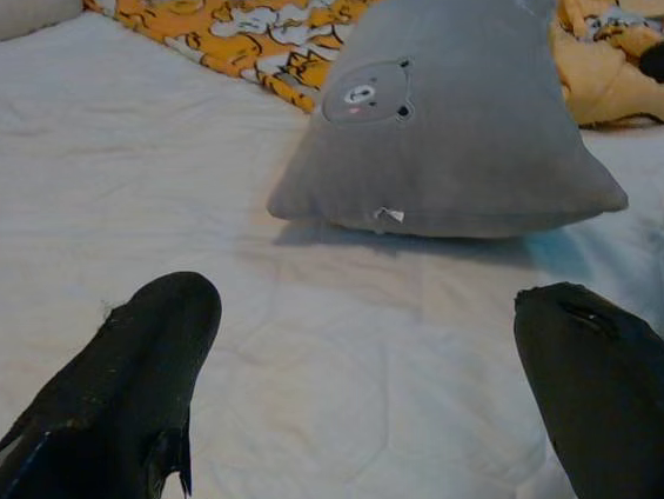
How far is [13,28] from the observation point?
0.933 meters

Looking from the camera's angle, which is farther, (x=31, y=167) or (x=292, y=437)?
(x=31, y=167)

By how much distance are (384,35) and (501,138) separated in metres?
0.158

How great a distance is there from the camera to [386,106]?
379 mm

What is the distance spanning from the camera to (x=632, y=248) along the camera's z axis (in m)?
0.442

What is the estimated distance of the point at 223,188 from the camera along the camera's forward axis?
1.700 feet

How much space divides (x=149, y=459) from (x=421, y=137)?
33.1 cm

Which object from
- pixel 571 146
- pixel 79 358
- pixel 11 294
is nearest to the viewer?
pixel 79 358

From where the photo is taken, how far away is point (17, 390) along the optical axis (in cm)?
33.5

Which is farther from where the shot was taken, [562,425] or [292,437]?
[292,437]

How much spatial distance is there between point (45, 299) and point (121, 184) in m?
0.174

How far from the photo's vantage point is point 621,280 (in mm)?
414

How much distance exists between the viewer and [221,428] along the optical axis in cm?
30.9

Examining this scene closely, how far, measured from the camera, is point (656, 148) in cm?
54.6

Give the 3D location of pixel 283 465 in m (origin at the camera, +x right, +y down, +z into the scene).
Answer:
(-0.030, 0.133, 0.293)

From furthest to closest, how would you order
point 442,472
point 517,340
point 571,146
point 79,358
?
point 571,146
point 442,472
point 517,340
point 79,358

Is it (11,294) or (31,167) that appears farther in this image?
(31,167)

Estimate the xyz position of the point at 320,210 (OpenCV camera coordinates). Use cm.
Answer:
(-1.0, -3.2, 40.2)

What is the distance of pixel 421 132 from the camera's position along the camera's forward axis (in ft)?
1.200

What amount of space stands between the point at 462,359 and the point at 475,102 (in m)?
0.189

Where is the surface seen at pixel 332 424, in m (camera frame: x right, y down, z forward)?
(0.000, 0.114, 0.312)

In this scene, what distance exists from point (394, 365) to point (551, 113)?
0.216 m

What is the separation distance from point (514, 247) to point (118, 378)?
0.409 m
